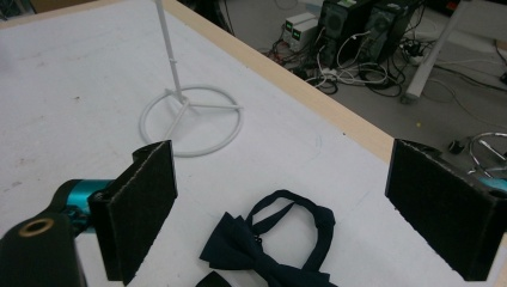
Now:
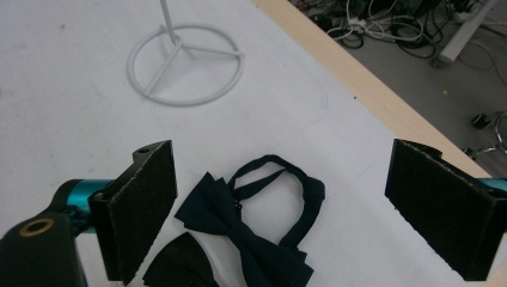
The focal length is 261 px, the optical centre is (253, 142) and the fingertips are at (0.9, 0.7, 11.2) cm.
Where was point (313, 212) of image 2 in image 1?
[328, 236]
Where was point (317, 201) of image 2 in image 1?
[329, 226]
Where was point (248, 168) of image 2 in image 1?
[261, 204]
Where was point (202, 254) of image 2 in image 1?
out of view
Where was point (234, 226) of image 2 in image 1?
[259, 258]
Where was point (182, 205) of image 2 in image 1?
[205, 245]
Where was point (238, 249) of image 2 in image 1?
[265, 280]
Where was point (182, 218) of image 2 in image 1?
[207, 258]
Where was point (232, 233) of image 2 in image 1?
[258, 265]
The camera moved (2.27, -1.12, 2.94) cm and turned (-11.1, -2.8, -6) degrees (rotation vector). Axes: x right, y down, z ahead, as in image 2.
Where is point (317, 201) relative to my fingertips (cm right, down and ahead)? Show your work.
Same point in image 1: (329, 226)
Lens distortion: small
Without the rotation = (329, 226) rotated by (11.1, 2.8, 6) degrees = (333, 182)
Disparity in y = 182 - 201 = -19 px
Pixels from centre = 182 - 142 = 40 px
Depth = (focal length * move down - pixels from centre * move ahead) / disparity = (261 * (-1.12) - 40 * 2.94) / (-19) = (-292.32 - 117.6) / (-19) = -409.92 / (-19) = 21.6 cm
Right of the camera = (x - centre x) * depth / focal length = (317 - 253) * 21.6 / 261 = 5.3 cm
Down from the camera = (y - centre y) * depth / focal length = (201 - 142) * 21.6 / 261 = 4.9 cm
Offset = (right, down, depth) - fingertips = (5.3, 4.9, 21.6) - (0.9, 0.7, 11.2) = (4.4, 4.2, 10.4) cm
Would the fingertips close on that exact spot? no
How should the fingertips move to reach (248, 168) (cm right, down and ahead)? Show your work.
Same point in image 1: (261, 204)
Lens distortion: small
Without the rotation = (261, 204) rotated by (11.1, 2.8, 6) degrees = (270, 154)
Disparity in x = 270 - 248 = 22 px
Pixels from centre = 270 - 253 = 17 px
Depth = (focal length * move right - pixels from centre * move ahead) / disparity = (261 * 2.27 - 17 * 2.94) / 22 = (592.47 - 49.98) / 22 = 542.49 / 22 = 24.7 cm
Right of the camera = (x - centre x) * depth / focal length = (248 - 253) * 24.7 / 261 = -0.5 cm
Down from the camera = (y - centre y) * depth / focal length = (168 - 142) * 24.7 / 261 = 2.5 cm
Offset = (right, down, depth) - fingertips = (-0.5, 2.5, 24.7) - (0.9, 0.7, 11.2) = (-1.4, 1.8, 13.5) cm
Would the fingertips close on that exact spot? no
